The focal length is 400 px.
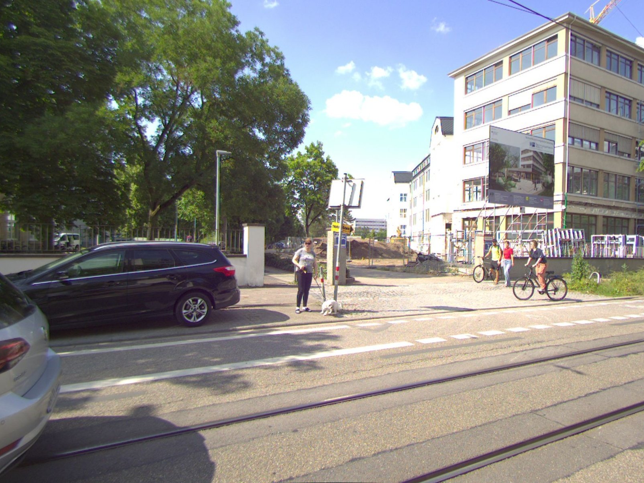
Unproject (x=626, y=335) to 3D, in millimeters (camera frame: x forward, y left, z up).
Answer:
(6602, -5241, -1551)

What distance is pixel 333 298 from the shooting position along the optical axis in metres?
9.67

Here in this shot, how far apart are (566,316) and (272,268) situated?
40.7 ft

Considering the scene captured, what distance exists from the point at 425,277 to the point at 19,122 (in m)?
17.5

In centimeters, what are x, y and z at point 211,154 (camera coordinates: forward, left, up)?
(1675, 459, 349)

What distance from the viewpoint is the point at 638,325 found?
7.51 metres

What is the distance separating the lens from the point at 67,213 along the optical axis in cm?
1715

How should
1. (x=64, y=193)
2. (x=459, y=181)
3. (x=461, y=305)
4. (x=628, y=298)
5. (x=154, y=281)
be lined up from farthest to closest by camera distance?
(x=459, y=181), (x=64, y=193), (x=628, y=298), (x=461, y=305), (x=154, y=281)

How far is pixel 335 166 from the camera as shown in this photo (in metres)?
44.4

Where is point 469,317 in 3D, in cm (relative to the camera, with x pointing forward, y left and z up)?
(818, -310, -154)

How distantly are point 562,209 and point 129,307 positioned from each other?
37637mm

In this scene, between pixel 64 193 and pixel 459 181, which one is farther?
pixel 459 181

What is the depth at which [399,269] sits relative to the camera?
2102cm

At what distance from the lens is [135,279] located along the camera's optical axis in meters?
6.91

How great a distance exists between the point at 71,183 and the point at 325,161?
2915cm

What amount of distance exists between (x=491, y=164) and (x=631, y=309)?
10.2 metres

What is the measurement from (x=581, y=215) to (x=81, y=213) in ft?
144

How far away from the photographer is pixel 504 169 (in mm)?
18840

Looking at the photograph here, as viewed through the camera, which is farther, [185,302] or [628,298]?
[628,298]

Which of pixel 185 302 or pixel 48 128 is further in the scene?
pixel 48 128

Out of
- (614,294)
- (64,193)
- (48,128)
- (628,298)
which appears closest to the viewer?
(628,298)

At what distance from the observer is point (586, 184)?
4089 cm

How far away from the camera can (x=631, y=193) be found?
1759 inches
